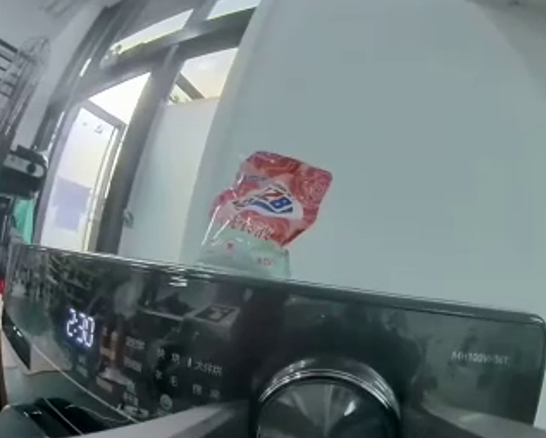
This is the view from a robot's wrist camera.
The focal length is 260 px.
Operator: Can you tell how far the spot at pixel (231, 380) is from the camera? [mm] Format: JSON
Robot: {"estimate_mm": 105}
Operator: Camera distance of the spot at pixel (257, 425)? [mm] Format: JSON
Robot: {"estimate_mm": 83}
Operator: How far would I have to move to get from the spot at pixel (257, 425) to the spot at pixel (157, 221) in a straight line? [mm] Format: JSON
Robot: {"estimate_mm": 1911}
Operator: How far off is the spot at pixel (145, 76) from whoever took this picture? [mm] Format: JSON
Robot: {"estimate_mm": 2508}
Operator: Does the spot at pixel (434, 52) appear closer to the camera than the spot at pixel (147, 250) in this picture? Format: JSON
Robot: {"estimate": true}
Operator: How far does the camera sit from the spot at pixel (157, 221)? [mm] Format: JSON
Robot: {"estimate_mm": 1817}
